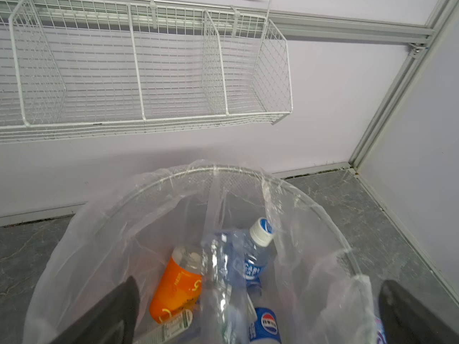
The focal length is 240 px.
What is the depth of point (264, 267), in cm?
33.3
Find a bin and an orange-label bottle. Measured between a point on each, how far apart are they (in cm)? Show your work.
Bin: pixel (231, 172), depth ≈ 30.5 cm
Orange-label bottle: pixel (178, 288), depth ≈ 32.2 cm
Offset across the image ≈ 16.5 cm
Depth offset = 32.2 − 30.5 = 1.7 cm
Distance = √(offset across the image² + depth offset²) = √(16.5² + 1.7²) = 16.6 cm
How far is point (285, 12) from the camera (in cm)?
43.8
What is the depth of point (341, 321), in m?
0.220
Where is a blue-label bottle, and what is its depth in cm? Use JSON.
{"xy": [254, 268], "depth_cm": 32.3}
